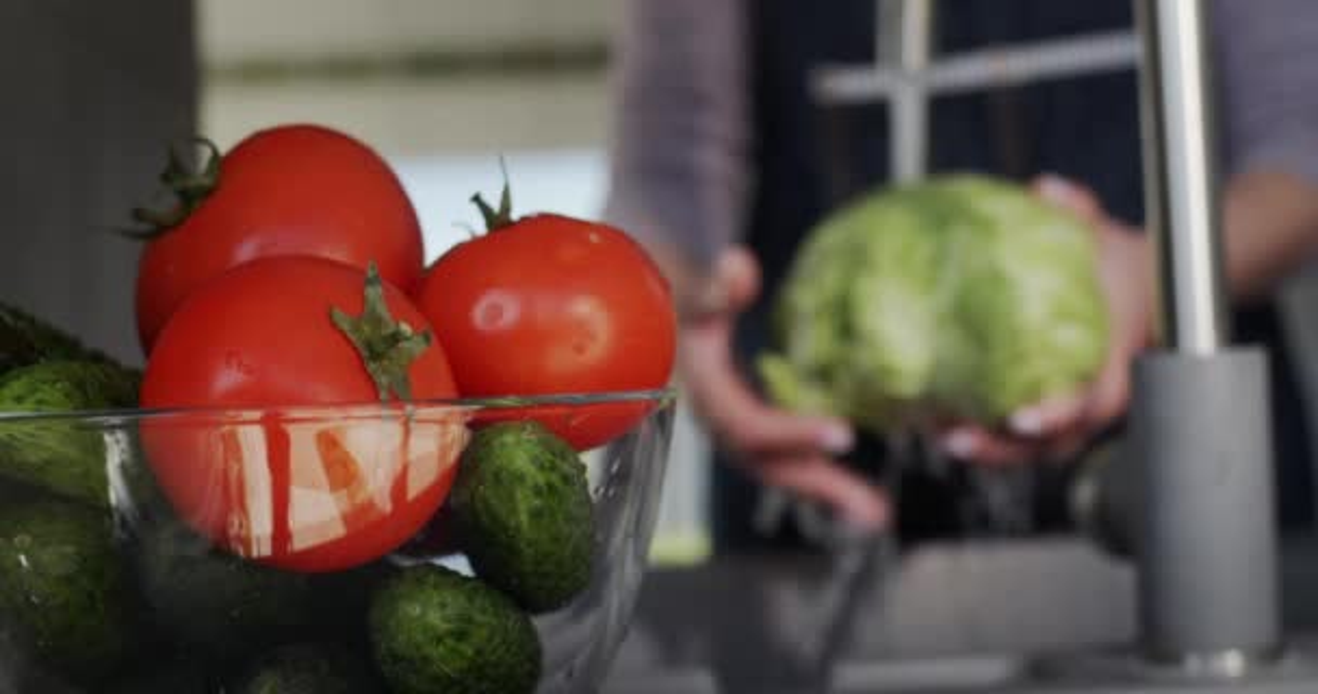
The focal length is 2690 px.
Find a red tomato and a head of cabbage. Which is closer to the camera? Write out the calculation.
Red tomato: at (298, 456), depth: about 63.6 cm
Head of cabbage: at (937, 309), depth: about 122.2 cm
Comparison: 63.6 < 122.2
Answer: red tomato
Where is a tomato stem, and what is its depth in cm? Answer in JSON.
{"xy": [382, 341], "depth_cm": 65.0}
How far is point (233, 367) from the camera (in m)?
0.650
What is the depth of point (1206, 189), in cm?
81.0
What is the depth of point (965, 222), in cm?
120.4
